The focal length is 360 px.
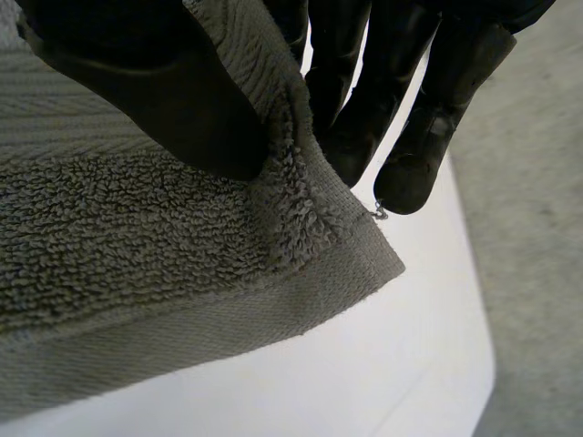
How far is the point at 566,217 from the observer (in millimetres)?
473

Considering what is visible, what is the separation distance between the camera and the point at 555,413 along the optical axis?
0.516 meters

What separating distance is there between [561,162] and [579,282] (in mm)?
162

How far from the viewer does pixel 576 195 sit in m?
0.463

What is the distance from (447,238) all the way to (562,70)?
256 millimetres

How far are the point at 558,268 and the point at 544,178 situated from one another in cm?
12.4

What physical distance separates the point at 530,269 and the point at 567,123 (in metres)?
0.204

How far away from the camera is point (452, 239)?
1.681 feet

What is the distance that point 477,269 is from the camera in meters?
0.557

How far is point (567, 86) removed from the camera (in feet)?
1.484

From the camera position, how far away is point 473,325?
0.517m

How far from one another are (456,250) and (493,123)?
0.191 meters

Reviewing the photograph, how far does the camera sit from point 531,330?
1.708ft

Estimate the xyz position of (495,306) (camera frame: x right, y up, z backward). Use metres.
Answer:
(0.318, -0.140, -0.549)

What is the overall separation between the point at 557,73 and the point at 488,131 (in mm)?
102

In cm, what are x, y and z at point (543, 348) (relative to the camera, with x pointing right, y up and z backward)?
(36.9, -19.2, -51.4)

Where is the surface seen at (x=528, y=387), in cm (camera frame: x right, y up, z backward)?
(36.2, -25.9, -53.4)

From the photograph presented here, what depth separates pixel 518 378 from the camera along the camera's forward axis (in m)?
0.541
